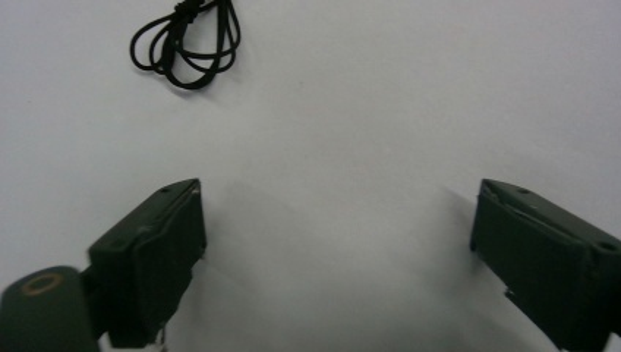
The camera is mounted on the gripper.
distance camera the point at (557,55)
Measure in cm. approximately 12.0cm
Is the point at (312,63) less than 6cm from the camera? no
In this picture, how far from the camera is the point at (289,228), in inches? approximately 4.2in
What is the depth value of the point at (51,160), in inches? approximately 4.4in
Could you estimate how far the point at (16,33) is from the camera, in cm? approximately 12.3cm
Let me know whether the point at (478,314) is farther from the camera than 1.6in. yes
